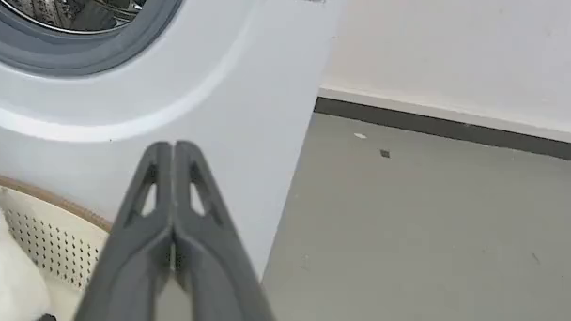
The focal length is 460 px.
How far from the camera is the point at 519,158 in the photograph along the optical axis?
1.107m

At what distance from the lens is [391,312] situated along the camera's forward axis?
74.0 cm

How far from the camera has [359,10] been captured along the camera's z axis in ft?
2.999

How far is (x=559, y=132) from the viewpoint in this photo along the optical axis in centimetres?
107.1

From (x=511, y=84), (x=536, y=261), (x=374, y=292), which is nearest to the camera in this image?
(x=374, y=292)

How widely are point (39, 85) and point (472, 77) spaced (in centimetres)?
81.8

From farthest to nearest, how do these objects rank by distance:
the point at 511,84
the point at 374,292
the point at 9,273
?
the point at 511,84 > the point at 374,292 > the point at 9,273

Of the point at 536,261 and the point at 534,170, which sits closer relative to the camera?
the point at 536,261

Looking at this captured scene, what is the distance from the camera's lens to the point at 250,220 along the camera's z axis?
22.43 inches

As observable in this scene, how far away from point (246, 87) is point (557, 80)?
30.18 inches

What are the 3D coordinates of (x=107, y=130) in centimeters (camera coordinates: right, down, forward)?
(-20.4, -3.3, 51.0)

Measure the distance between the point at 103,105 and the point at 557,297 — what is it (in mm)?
745

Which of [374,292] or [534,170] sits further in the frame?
[534,170]

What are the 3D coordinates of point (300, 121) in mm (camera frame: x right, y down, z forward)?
(14, -39, 474)

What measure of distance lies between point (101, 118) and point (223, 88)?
16.1cm

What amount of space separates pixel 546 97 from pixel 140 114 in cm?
83.5

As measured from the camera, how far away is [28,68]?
474 mm

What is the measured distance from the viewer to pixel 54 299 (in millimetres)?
592

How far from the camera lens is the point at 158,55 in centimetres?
45.6

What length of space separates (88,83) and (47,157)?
0.416 ft

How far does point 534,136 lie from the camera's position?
1.083 metres

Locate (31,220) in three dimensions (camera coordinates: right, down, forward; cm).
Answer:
(-33.8, 8.4, 57.2)
